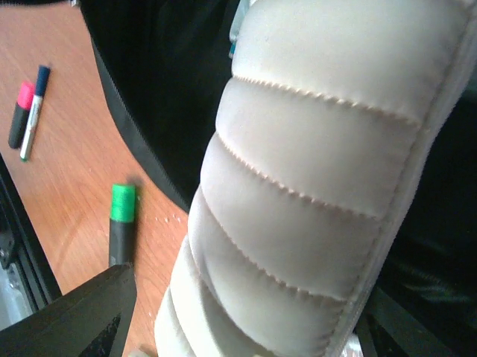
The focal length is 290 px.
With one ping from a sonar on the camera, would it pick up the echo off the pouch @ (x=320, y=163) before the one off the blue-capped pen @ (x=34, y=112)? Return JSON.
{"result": "yes"}
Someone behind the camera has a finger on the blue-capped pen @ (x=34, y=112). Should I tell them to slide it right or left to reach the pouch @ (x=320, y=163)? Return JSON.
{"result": "right"}
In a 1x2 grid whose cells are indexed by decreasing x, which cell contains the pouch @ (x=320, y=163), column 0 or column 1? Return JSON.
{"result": "column 0"}
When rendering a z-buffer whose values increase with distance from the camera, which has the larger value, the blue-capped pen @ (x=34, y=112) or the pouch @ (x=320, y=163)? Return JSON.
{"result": "the blue-capped pen"}
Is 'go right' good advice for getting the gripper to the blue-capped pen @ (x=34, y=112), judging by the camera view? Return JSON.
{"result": "no"}
